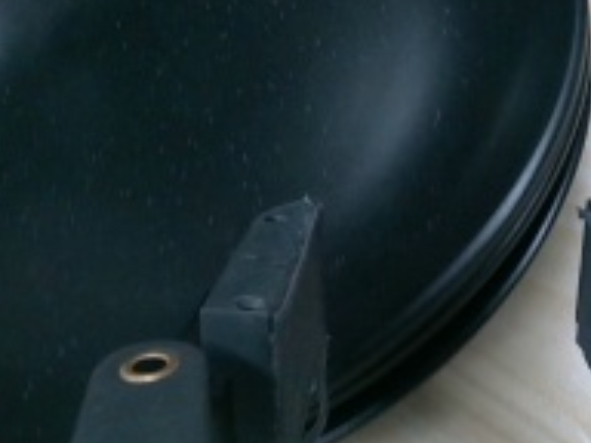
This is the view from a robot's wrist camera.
Give a pixel on any plates, and its distance along the optical axis in m.
Answer: 207,99, 0.21 m
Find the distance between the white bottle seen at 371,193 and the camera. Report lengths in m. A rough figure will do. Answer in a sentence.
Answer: I can't find the white bottle in this picture.
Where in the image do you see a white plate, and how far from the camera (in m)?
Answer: I can't see the white plate here.
Less than 0.075 m between the lens and the spot at pixel 534,364?
Answer: no
